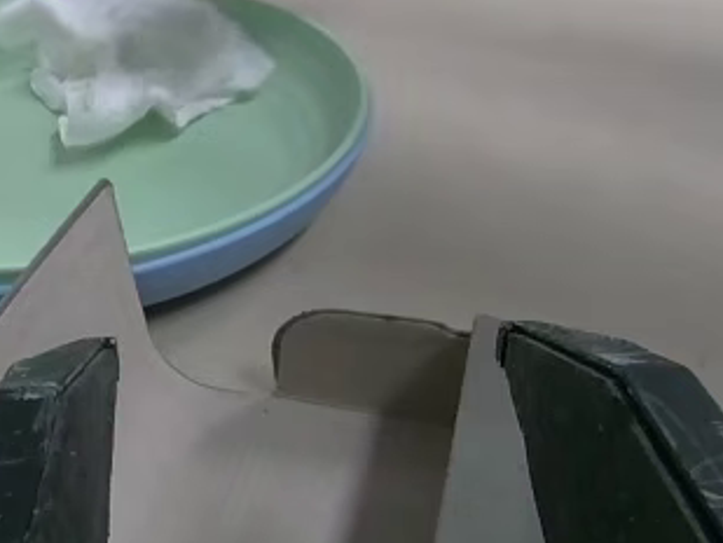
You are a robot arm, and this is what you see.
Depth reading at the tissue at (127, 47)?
297 mm
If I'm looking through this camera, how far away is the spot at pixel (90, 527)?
81 mm
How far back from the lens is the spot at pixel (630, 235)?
258 mm
